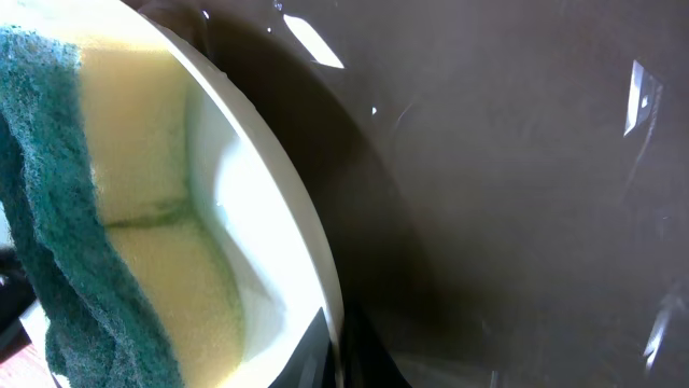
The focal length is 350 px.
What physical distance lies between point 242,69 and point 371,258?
61mm

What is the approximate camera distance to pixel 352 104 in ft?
0.268

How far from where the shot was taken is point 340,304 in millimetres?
85

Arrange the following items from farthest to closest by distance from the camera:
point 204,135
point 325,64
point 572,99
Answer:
point 204,135 > point 325,64 > point 572,99

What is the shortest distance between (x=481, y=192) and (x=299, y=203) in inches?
1.67

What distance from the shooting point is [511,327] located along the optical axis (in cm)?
7.9

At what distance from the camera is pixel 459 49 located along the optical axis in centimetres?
6.8

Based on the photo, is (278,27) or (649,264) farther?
(278,27)

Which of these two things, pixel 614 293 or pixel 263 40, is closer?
pixel 614 293

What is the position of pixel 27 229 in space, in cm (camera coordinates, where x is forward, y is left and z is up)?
(11.1, 10.0, -1.2)

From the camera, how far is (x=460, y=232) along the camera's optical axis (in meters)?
0.078

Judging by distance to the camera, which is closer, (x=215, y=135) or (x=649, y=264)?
(x=649, y=264)

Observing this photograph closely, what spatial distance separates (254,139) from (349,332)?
50mm

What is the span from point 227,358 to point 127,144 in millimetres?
75

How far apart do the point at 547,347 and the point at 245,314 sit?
0.287 ft

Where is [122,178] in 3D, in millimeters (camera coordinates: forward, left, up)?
(103, 65, 4)

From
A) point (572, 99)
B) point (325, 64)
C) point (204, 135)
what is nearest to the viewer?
point (572, 99)

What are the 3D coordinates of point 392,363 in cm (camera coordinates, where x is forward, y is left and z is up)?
(6.3, -0.9, -3.1)

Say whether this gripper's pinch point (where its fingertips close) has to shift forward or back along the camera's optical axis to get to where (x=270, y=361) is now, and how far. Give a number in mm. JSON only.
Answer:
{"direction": "forward", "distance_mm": 22}

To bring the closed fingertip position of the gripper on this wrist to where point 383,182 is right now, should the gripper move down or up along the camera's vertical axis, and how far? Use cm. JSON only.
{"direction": "up", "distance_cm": 3.7}

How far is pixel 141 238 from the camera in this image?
10.7 cm

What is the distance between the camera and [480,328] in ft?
0.271

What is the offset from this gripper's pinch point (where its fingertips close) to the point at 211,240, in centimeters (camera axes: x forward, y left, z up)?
(2.0, 4.2, 1.9)

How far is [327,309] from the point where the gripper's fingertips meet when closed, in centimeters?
1.6

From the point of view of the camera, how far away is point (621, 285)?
0.066 meters

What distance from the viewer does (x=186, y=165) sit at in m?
0.111

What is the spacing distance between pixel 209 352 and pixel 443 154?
0.093 m
